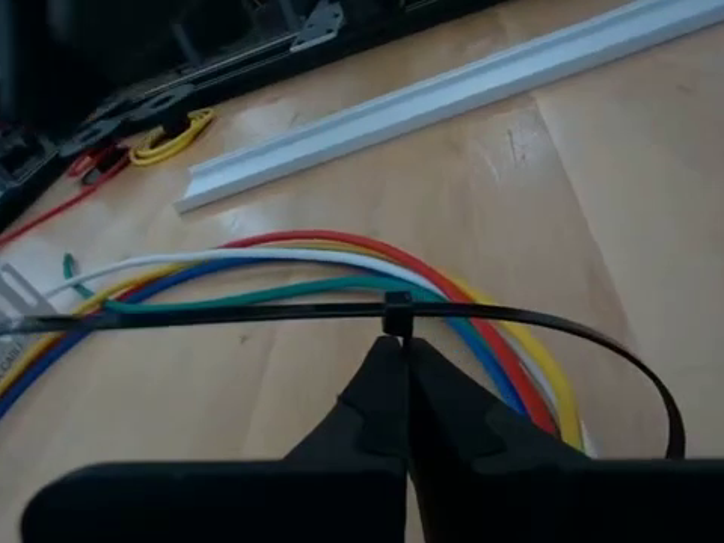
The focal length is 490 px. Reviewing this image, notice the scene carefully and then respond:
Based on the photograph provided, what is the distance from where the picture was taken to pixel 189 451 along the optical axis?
0.17 meters

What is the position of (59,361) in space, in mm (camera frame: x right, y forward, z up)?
(-156, 251, -46)

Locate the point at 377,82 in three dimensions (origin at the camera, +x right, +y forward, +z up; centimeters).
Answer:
(1.3, 38.9, 15.1)

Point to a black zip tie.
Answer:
(394, 315)

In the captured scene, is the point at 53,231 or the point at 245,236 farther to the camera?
the point at 53,231

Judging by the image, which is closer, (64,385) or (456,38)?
(64,385)

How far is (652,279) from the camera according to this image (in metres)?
0.16

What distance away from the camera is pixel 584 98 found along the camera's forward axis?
256mm

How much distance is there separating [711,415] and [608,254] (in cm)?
6.7

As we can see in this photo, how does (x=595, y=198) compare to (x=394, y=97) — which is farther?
(x=394, y=97)

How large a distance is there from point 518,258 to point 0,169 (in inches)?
136.66

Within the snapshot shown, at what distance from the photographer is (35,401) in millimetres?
233

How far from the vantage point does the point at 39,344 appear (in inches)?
9.90

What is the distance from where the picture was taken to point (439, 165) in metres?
0.26

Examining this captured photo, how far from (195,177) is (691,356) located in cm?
32.7

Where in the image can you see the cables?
(350,282)

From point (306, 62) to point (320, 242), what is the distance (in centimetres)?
29.7

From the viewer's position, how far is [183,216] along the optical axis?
33.0 centimetres

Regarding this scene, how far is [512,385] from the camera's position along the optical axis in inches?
5.65
